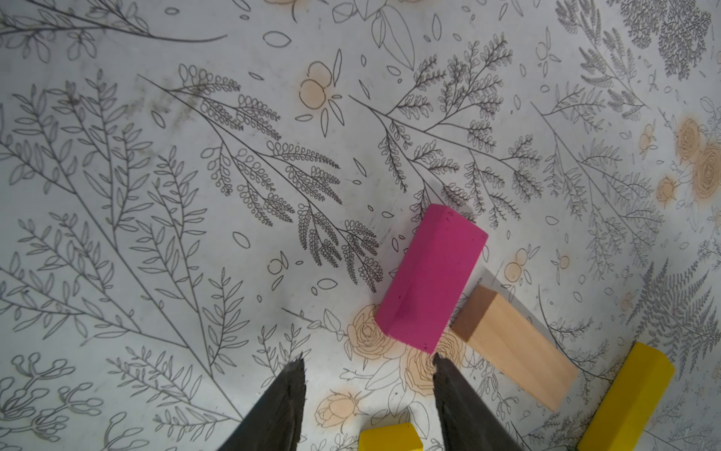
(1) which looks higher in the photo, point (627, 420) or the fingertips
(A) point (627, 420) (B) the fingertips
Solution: (B) the fingertips
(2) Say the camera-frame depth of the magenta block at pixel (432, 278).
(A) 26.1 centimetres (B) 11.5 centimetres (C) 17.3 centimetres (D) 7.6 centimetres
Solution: (B) 11.5 centimetres
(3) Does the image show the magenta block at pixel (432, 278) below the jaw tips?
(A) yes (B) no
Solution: (B) no
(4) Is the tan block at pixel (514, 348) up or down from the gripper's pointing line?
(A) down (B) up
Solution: (A) down
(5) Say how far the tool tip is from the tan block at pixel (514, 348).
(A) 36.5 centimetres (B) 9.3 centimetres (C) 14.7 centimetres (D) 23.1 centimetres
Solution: (B) 9.3 centimetres
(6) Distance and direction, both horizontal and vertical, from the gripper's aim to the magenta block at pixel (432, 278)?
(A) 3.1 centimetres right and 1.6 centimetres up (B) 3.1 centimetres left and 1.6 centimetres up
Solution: (A) 3.1 centimetres right and 1.6 centimetres up
